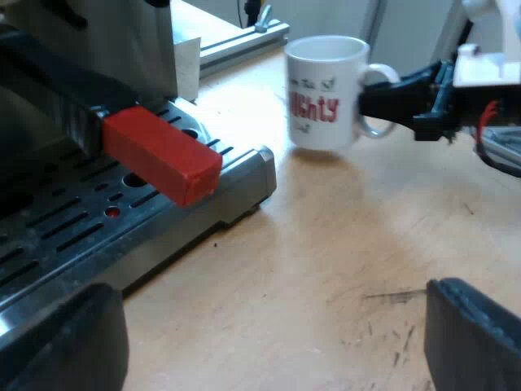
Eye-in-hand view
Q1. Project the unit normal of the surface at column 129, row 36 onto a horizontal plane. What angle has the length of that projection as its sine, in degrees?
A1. 89

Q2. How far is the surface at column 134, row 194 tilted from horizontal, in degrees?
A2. 0

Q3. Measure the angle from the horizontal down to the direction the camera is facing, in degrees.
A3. 39

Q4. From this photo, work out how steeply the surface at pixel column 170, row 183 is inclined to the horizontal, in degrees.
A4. 86

